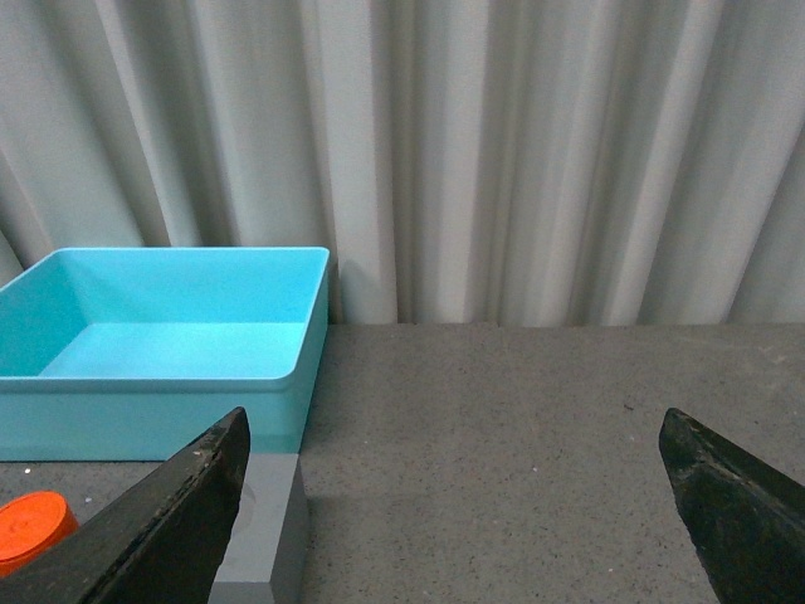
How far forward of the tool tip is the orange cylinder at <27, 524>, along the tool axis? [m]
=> The orange cylinder at <27, 524> is 0.112 meters ahead.
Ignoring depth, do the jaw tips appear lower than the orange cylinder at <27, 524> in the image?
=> No.
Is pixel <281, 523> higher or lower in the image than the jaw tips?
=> In the image, pixel <281, 523> appears lower than the jaw tips.
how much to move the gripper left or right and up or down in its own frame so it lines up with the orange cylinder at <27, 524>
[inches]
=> Go 9.0 inches left and 7.3 inches down.
